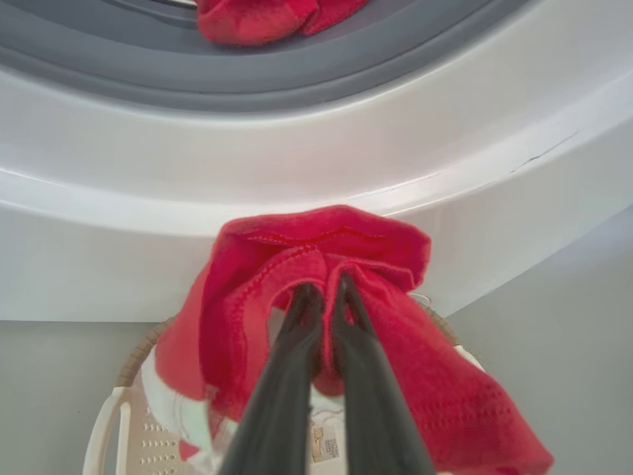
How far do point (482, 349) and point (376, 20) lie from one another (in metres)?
0.452

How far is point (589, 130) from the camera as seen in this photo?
144 millimetres

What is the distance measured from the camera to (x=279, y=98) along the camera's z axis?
14.0 centimetres

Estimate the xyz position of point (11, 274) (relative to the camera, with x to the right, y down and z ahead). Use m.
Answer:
(-0.223, 0.027, 0.231)

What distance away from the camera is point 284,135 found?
160mm

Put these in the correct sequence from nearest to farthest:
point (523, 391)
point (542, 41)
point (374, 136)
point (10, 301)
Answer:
1. point (542, 41)
2. point (374, 136)
3. point (10, 301)
4. point (523, 391)

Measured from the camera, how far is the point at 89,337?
351mm

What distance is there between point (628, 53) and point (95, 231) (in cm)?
28.1

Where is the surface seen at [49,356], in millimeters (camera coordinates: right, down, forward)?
(-279, 125, 335)

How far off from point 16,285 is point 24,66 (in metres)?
0.205

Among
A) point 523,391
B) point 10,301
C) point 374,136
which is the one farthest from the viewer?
point 523,391

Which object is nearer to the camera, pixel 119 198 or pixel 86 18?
pixel 86 18

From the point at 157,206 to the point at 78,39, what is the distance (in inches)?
3.61

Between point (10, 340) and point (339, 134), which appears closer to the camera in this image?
point (339, 134)

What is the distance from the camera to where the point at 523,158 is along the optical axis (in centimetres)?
16.1

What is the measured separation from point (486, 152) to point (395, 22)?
86mm

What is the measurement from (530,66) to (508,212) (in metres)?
0.095

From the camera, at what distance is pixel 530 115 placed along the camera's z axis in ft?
0.493

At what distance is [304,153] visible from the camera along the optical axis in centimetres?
17.1

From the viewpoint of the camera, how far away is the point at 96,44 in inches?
5.15

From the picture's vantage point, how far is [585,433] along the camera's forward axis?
423mm

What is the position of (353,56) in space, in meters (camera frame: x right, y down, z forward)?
(0.015, -0.071, 0.124)
